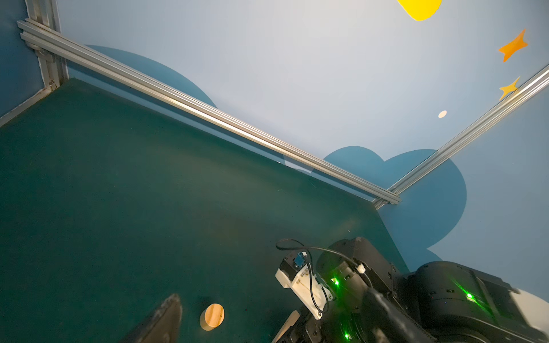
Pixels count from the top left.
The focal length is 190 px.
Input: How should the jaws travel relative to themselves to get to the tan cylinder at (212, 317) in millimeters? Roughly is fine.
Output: To get to the tan cylinder at (212, 317): 84 millimeters left, 198 millimeters down and 116 millimeters forward.
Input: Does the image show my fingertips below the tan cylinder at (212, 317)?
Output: No.
